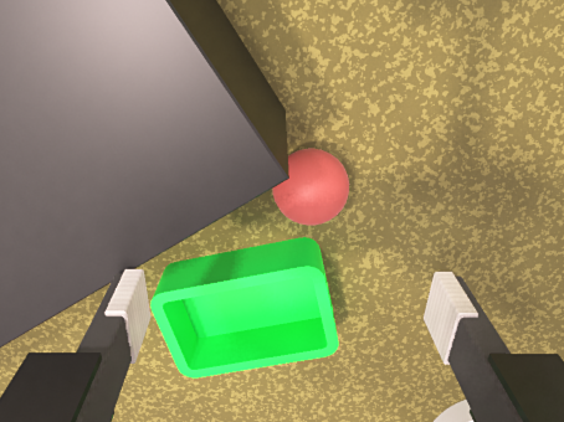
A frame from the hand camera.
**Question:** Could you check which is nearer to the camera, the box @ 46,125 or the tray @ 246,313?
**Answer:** box

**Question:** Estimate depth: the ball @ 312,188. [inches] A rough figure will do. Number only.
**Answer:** 8

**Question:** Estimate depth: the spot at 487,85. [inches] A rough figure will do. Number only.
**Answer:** 9

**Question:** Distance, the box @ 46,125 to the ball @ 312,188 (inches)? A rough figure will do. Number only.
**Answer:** 5

